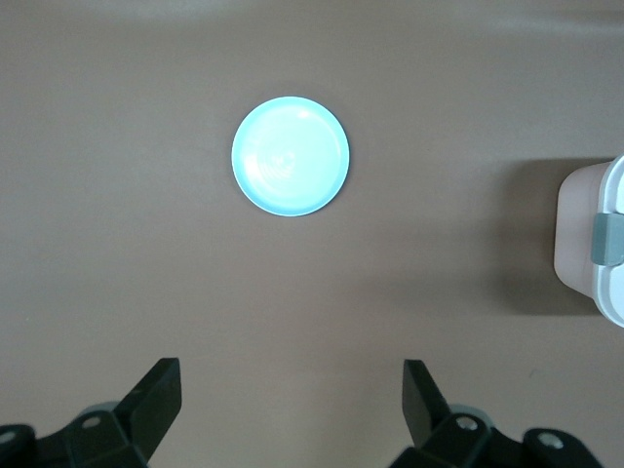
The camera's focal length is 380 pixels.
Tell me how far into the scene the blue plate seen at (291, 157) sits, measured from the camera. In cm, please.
About 60.5 cm

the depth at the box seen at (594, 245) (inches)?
About 18.6 in

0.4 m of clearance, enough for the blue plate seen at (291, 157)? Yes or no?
Yes

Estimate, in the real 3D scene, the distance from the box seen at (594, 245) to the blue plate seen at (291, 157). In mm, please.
About 435 mm

